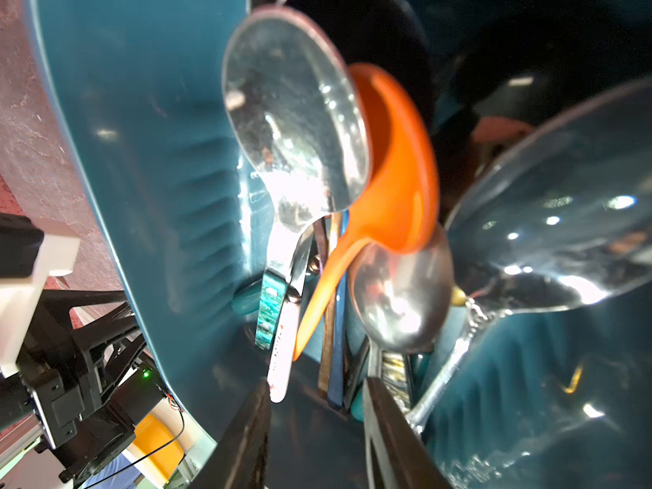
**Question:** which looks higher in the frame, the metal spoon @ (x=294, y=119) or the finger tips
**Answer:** The metal spoon @ (x=294, y=119) is higher in the frame.

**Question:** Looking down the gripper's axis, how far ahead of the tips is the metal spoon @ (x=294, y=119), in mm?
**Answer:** 10 millimeters.

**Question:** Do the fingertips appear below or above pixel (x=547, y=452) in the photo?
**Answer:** The fingertips appear above pixel (x=547, y=452) in the photo.

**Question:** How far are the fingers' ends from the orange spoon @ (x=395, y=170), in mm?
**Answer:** Around 74 millimeters, I'd say.

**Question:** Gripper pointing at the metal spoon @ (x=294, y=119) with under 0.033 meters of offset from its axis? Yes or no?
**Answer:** No.

